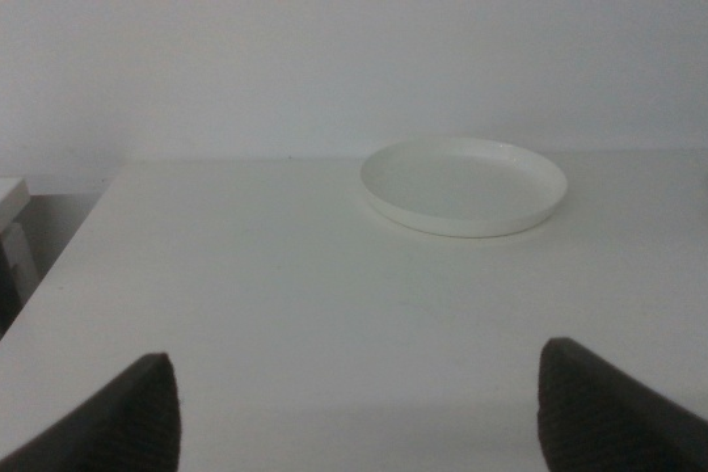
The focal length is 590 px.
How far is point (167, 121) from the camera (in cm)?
61.8
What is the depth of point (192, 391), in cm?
34.0
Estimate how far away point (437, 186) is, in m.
0.56
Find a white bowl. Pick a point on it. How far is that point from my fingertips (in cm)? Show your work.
Where the fingertips would meet: pixel (369, 381), depth ≈ 11.9 cm
White bowl: pixel (463, 188), depth ≈ 55.8 cm
Forward = object depth - fingertip depth = 55.8 - 11.9 = 43.9 cm
Right of the fingertips ≈ 10.2 cm
Down from the fingertips ≈ -7.7 cm
Total distance = √(forward² + right² + down²) = √(43.9² + 10.2² + (-7.7)²) = 45.7 cm
